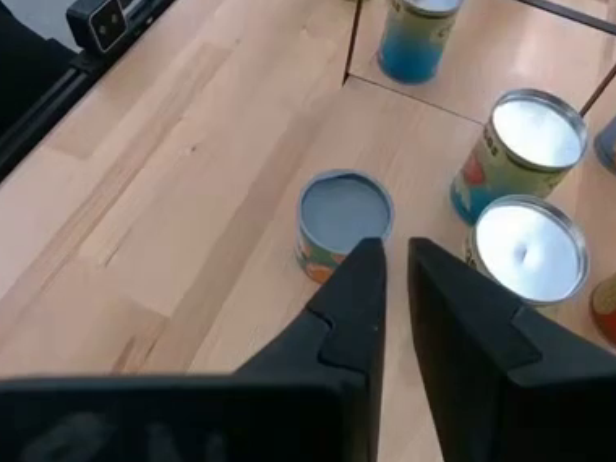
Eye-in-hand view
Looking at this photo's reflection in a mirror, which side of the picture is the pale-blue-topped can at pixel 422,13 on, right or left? left
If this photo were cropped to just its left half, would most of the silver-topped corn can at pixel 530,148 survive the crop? no
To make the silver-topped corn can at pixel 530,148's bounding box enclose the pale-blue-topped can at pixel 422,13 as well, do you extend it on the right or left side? left
